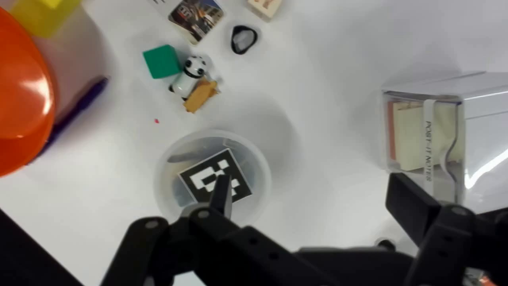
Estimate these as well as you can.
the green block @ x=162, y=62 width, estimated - 3 centimetres
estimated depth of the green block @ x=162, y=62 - 32 centimetres
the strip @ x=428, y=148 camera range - 28 centimetres
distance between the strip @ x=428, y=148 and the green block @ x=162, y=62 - 29 centimetres
